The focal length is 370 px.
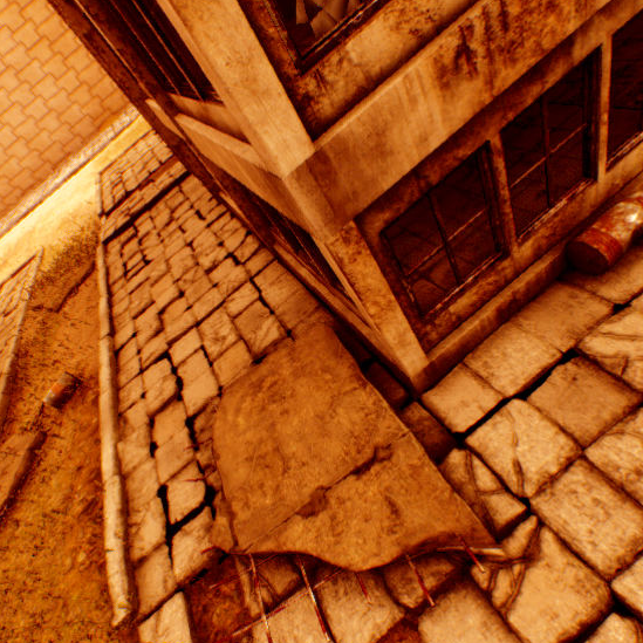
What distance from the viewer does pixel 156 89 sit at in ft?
20.1

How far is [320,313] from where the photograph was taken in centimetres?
689

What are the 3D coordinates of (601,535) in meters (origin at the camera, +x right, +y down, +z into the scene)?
(2.51, 1.93, 3.44)

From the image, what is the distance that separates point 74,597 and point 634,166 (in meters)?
9.51

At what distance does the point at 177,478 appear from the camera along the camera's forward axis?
20.3 feet

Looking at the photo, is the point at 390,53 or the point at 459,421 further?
the point at 459,421

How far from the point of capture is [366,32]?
268 centimetres

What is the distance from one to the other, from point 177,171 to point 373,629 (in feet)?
59.5

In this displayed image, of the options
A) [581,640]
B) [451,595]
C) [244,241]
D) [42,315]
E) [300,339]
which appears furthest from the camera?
[42,315]

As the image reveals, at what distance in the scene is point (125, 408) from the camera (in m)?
8.08

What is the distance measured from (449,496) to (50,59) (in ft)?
154

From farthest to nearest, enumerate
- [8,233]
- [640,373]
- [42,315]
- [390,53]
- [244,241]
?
[8,233] > [42,315] > [244,241] > [640,373] > [390,53]

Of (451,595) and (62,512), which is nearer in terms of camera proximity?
(451,595)

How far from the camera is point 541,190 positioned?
5.70 metres

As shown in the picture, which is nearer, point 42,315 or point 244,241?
point 244,241

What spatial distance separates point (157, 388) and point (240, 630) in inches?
204

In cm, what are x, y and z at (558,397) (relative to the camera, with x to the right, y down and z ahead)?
(263, 86, 428)

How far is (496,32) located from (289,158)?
1.91m

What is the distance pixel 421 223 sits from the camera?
653 centimetres

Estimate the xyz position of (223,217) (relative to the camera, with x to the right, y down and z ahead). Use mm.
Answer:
(-3128, -3280, 11803)

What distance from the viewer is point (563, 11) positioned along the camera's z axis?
3.20 meters

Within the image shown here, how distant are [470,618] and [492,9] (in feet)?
17.0

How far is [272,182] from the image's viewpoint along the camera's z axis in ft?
10.4
